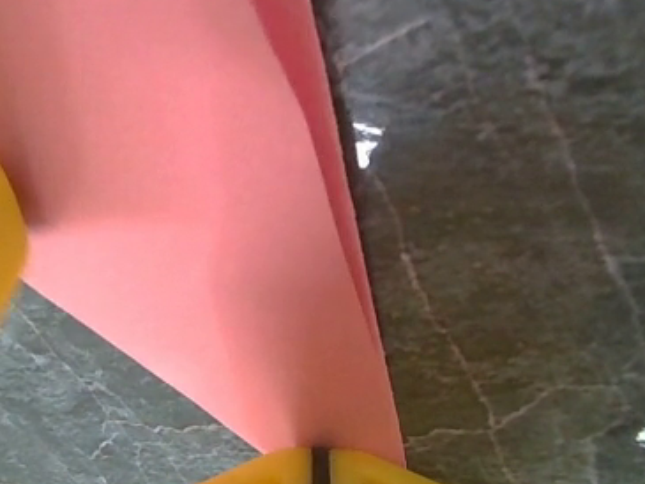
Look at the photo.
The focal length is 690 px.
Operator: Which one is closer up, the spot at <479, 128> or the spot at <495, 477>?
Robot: The spot at <479, 128> is closest.
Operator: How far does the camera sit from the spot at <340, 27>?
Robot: 6.0cm from the camera.
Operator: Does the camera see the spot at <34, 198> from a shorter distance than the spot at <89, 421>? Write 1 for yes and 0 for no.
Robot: 1
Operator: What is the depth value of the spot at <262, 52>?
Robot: Around 6.2cm.
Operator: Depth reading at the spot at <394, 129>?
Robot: 6.3cm or so.
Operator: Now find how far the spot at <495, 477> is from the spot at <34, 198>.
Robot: They're about 6.3cm apart.
